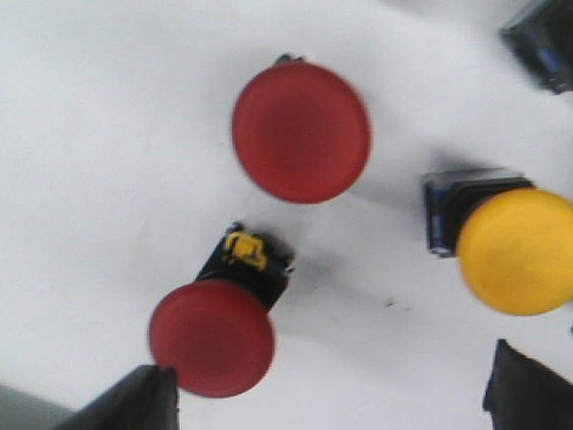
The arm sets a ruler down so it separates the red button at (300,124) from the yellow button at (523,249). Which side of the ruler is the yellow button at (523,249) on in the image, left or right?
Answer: right
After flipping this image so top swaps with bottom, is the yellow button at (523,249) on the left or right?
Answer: right
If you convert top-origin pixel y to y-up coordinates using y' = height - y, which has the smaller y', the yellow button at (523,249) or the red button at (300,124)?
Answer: the yellow button
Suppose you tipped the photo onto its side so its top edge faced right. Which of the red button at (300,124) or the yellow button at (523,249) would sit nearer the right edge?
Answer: the red button
